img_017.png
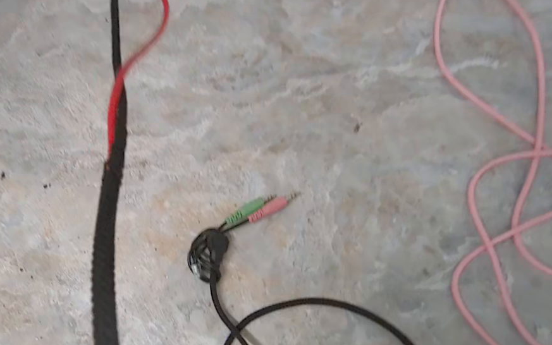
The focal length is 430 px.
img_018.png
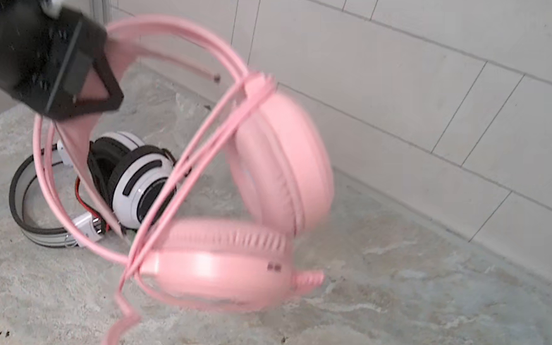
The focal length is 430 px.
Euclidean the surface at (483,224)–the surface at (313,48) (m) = 0.319
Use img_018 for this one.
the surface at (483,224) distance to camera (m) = 0.681
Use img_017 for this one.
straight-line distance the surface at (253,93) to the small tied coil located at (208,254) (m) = 0.152
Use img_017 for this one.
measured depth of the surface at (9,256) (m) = 0.319
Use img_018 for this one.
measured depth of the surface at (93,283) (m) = 0.483
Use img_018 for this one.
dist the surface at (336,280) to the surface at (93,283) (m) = 0.306
